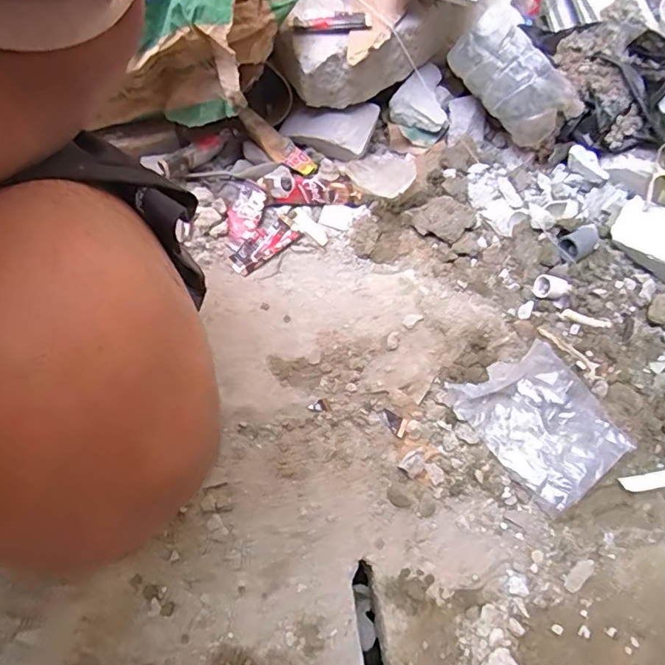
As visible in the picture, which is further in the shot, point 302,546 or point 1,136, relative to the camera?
point 302,546

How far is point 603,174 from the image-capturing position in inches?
24.68

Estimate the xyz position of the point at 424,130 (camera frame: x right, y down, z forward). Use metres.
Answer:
(0.118, -0.257, 0.656)

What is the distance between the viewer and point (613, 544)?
1.752 ft

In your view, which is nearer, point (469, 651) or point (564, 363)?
point (469, 651)

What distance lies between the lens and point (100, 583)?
517 millimetres

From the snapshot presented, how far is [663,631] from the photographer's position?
0.512 m

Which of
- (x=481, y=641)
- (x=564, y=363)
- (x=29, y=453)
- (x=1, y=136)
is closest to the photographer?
(x=29, y=453)

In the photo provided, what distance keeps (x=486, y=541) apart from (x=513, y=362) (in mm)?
188

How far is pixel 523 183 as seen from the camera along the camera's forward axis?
662mm

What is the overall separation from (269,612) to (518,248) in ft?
1.541

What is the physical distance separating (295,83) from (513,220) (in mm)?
308

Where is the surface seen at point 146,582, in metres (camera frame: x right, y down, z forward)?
(-0.180, 0.241, 0.520)

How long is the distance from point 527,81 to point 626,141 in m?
0.147

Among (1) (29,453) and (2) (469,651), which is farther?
(2) (469,651)

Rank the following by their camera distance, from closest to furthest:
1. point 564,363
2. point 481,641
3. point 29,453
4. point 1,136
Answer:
point 29,453
point 1,136
point 481,641
point 564,363

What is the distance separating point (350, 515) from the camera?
542 mm

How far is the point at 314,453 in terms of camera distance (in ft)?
1.823

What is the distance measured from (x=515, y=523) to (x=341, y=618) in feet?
0.647

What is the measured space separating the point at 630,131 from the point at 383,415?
45.3 centimetres

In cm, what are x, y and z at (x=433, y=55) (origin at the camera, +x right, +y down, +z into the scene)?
(12.8, -35.0, 64.7)

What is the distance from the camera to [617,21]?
65.4 centimetres

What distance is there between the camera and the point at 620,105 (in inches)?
24.16
